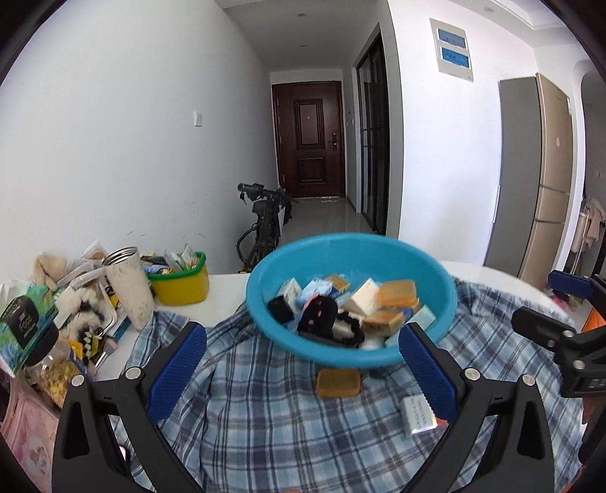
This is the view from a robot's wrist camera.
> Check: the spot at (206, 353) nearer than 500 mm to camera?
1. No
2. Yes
2.
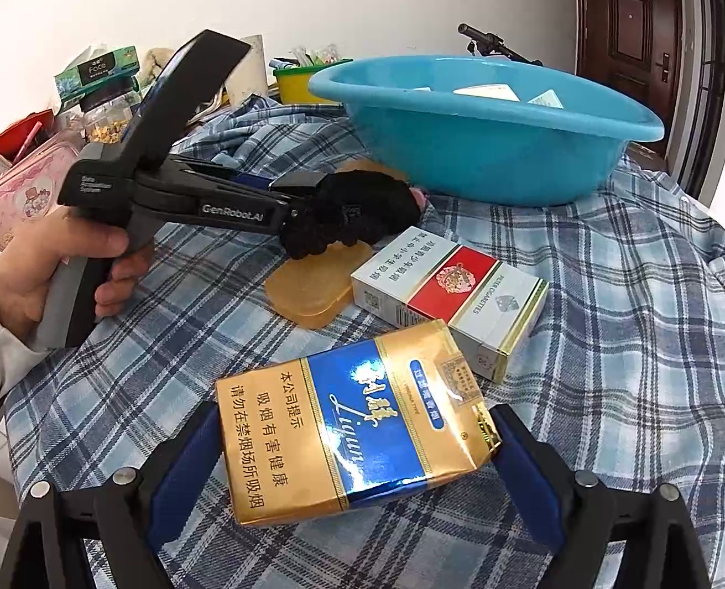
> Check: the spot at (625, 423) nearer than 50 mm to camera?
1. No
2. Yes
1.
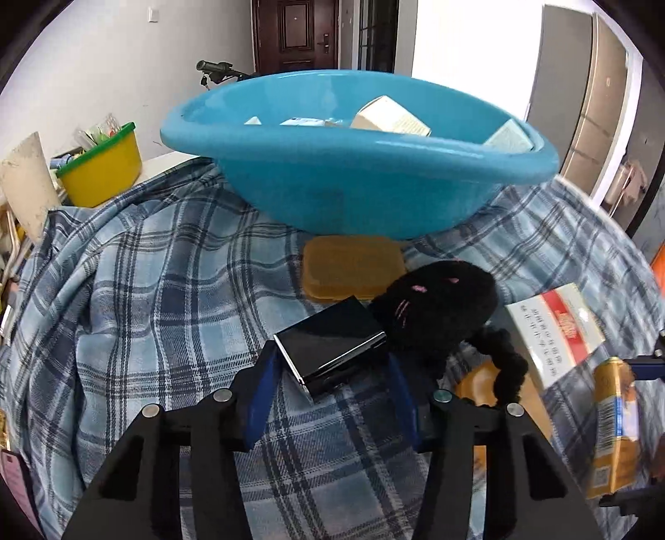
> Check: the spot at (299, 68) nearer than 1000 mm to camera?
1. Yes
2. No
2.
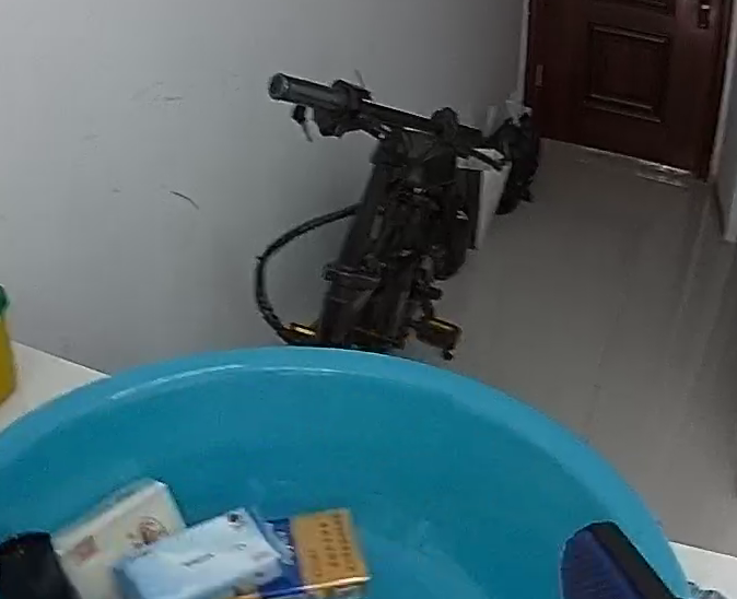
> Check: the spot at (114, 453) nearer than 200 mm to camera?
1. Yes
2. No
2.
